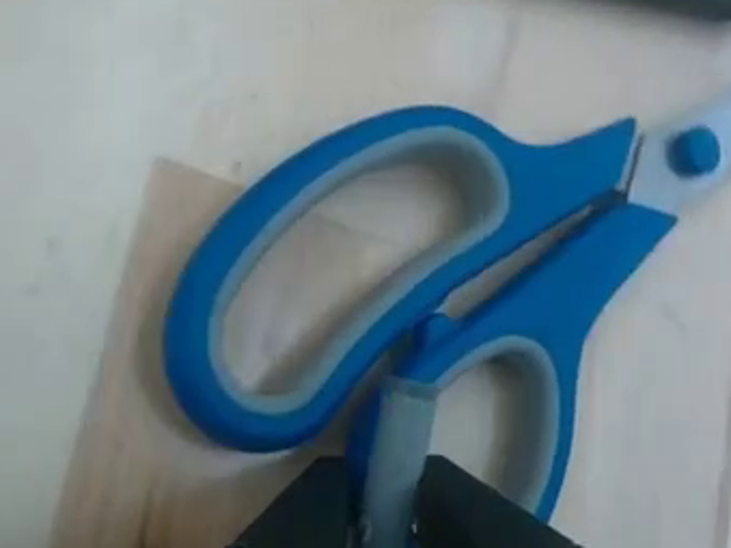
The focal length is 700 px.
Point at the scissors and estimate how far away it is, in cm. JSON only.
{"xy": [604, 184], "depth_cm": 13.4}
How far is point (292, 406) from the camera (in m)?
0.104
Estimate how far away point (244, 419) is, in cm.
10.1
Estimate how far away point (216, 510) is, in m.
0.107
